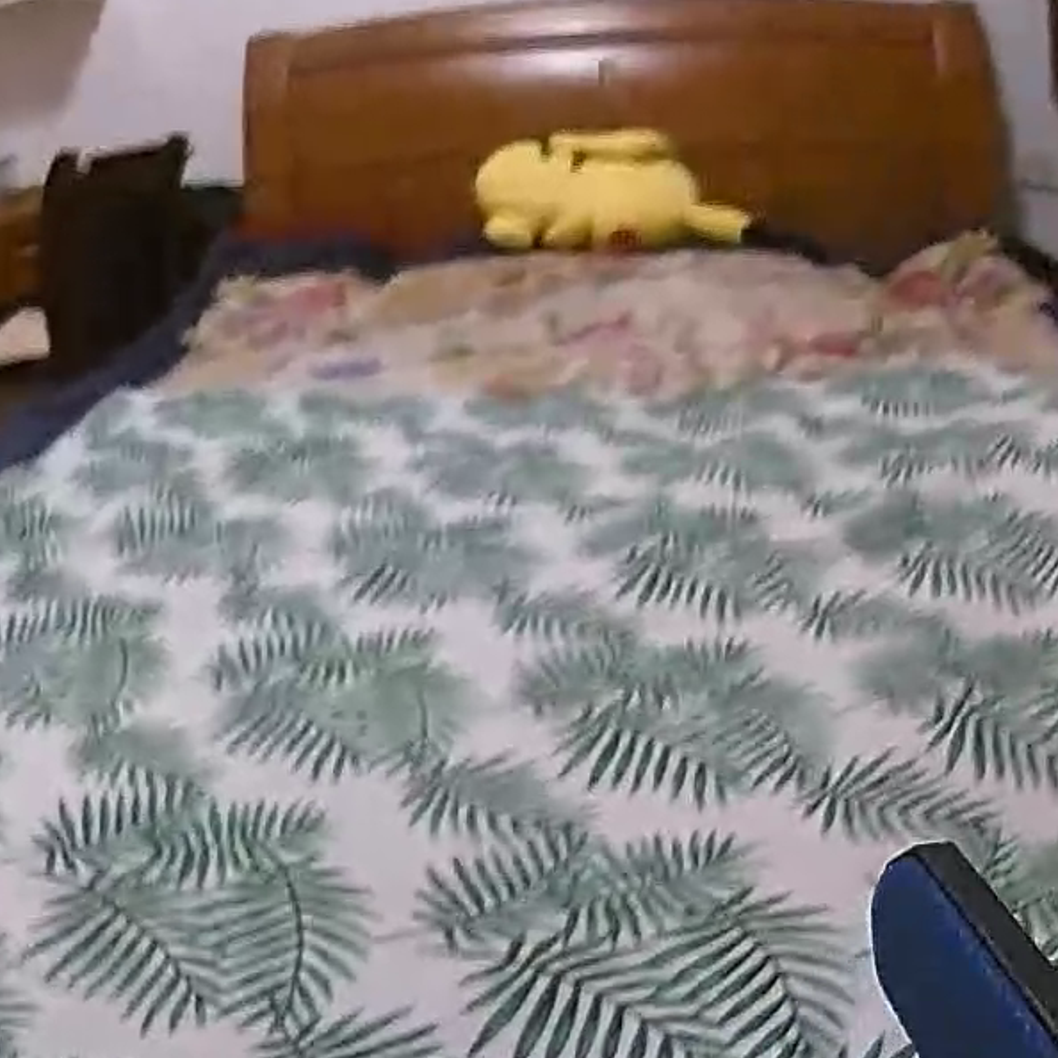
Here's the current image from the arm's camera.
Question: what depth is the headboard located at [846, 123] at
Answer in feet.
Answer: ~6 feet

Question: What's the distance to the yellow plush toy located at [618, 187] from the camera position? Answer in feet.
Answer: ~6 feet

